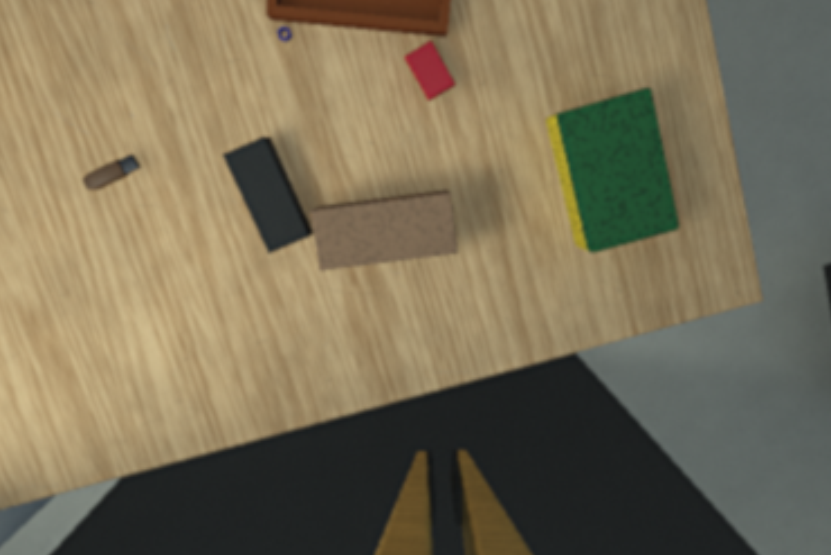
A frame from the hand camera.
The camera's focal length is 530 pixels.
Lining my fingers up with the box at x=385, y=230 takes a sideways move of 0.026 m to the left.
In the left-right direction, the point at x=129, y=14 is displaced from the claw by 0.228 m to the left.
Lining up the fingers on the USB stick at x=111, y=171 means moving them 0.248 m to the left and 0.041 m up.
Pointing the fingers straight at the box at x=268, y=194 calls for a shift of 0.119 m to the left and 0.025 m up.
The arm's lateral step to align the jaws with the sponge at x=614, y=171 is 0.148 m to the right.
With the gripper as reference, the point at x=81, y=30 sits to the left.
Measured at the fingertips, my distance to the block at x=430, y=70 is 0.327 m.
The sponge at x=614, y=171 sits 0.403 m from the camera.
